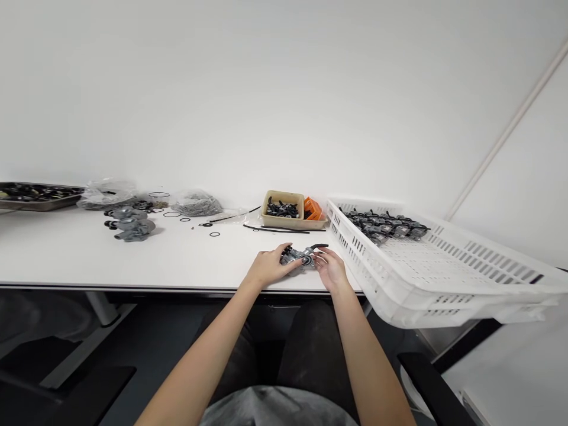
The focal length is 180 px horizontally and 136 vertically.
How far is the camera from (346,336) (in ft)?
1.01

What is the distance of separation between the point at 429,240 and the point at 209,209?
2.891 feet

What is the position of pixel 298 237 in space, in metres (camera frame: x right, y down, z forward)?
(0.052, 0.111, 0.638)

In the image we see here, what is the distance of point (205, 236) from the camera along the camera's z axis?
591mm

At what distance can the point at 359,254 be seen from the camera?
1.481 feet

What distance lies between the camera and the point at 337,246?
58.9 cm

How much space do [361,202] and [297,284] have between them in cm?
59.0

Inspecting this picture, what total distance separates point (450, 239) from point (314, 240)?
48.5cm

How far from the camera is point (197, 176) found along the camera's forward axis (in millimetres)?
968

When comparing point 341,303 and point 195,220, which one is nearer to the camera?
point 341,303

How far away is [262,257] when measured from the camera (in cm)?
41.5

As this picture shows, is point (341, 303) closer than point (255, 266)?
Yes

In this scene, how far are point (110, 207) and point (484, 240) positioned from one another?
1.21m

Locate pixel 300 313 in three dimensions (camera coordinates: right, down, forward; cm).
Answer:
(5.9, 46.9, 65.0)

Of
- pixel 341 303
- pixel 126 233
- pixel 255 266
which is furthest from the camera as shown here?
pixel 126 233

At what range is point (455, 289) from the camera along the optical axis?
261 mm

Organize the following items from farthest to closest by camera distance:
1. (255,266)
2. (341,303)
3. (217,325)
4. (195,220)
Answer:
1. (195,220)
2. (255,266)
3. (341,303)
4. (217,325)

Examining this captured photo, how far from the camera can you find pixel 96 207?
67.0 cm

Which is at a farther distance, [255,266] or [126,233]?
[126,233]

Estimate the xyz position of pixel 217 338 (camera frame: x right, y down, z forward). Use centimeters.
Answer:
(-9.8, 24.8, 29.2)

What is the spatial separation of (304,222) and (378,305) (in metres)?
0.39

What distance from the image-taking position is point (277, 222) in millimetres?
672

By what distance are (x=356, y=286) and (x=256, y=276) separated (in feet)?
0.79
